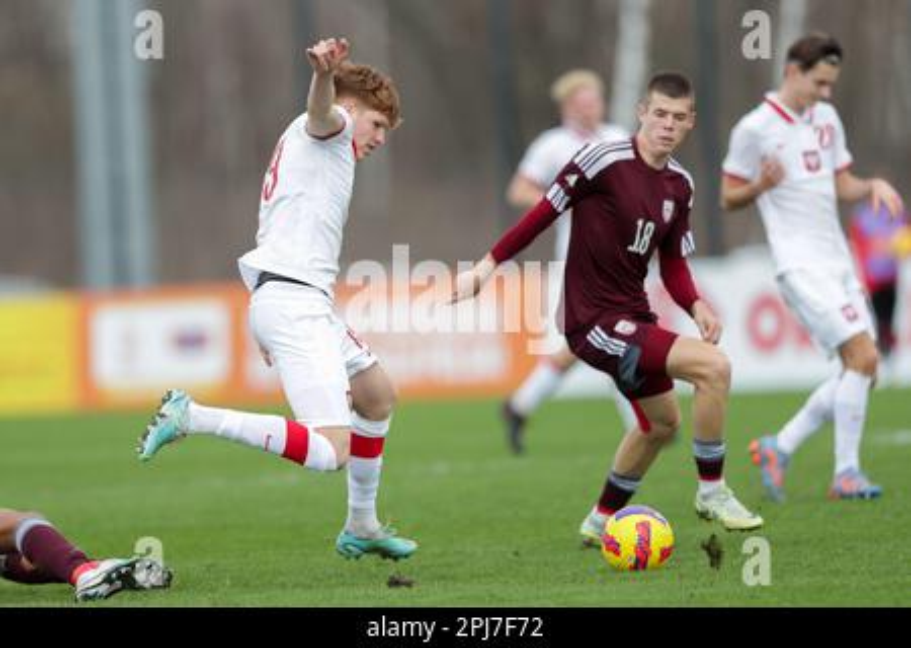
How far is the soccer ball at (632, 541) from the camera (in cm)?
1614.1
